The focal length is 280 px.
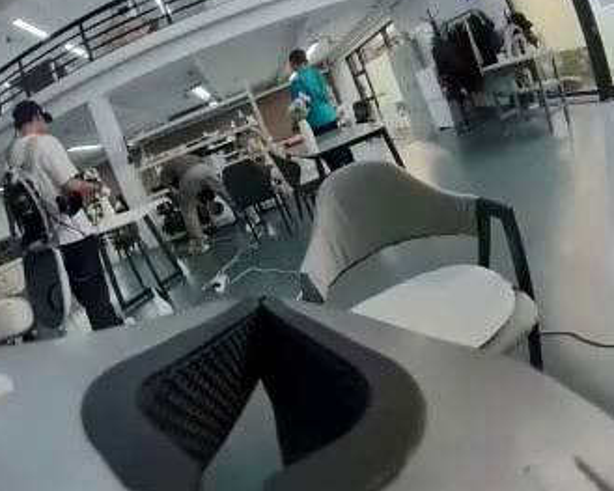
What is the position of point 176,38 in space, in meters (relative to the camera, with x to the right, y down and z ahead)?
(-1.673, -2.584, 2.707)

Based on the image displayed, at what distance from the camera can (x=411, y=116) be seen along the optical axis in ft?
14.512

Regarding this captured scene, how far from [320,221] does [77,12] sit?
5.657 metres

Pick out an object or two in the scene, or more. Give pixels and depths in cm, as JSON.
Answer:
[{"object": "cushion", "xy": [441, 299], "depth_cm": 69.4}, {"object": "chair", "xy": [398, 211], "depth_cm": 81.0}]

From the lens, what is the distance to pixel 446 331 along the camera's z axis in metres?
0.614

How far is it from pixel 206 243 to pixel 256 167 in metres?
1.335

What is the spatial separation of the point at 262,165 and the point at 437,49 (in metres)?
2.914

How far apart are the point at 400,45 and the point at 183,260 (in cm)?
448.0

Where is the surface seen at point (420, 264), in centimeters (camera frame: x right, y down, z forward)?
(62.7, 12.0, 157.6)

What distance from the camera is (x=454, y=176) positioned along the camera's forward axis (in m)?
2.392

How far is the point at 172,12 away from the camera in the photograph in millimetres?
2632

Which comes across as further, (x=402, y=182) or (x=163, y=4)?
(x=163, y=4)

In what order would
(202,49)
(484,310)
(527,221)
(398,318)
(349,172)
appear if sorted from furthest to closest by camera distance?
(202,49), (527,221), (349,172), (398,318), (484,310)

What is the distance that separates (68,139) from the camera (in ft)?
13.343

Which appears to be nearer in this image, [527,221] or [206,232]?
[527,221]

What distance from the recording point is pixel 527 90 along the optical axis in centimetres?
230.4

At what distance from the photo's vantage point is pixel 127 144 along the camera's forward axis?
3323 mm

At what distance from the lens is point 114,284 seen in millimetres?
2135
